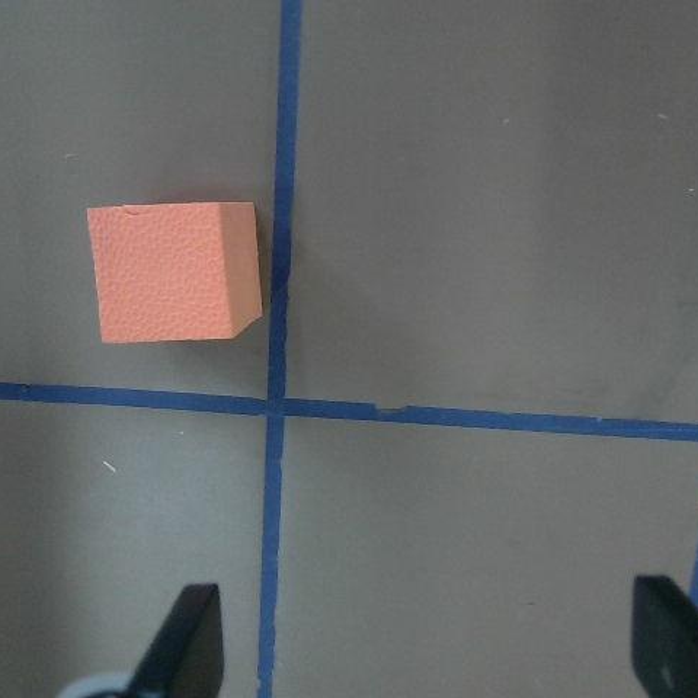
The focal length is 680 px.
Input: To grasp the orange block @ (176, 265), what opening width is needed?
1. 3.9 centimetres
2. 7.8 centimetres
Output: 2.
